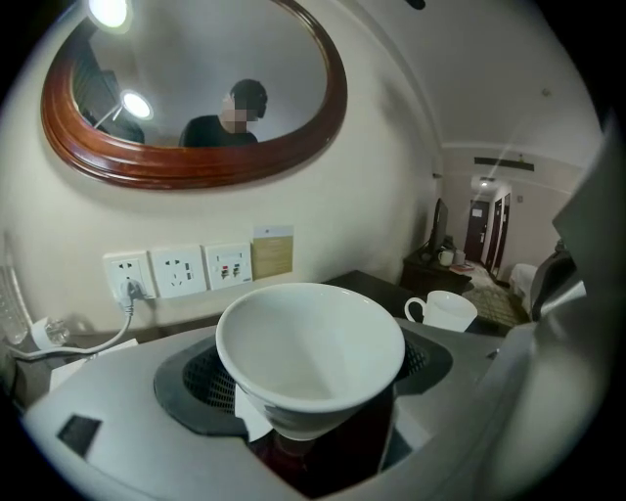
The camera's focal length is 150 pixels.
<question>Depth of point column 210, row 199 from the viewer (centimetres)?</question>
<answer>22.9cm</answer>
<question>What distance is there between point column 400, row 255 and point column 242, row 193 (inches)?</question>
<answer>41.1in</answer>
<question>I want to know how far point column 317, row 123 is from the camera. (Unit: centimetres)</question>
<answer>31.0cm</answer>
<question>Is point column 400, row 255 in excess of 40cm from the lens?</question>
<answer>Yes</answer>
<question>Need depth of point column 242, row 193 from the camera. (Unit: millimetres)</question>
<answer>262mm</answer>
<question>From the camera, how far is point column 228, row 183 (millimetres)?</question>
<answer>225mm</answer>
